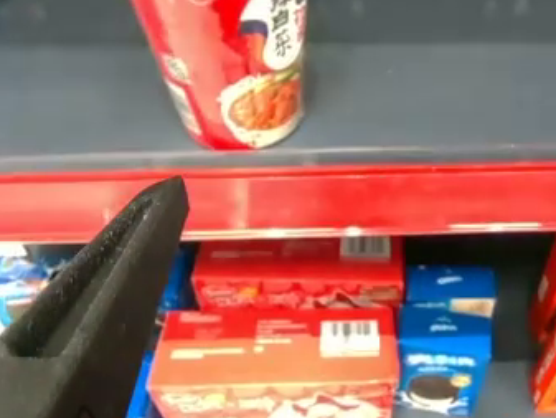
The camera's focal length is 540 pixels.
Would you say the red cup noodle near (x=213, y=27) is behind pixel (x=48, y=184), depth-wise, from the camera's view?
No.
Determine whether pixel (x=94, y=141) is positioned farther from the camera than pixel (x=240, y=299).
No.
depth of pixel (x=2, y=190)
Around 0.321 meters.
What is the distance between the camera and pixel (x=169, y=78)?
Around 0.289 meters.
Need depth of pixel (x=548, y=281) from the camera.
Around 0.576 meters.
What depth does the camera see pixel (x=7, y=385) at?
Around 0.076 meters.
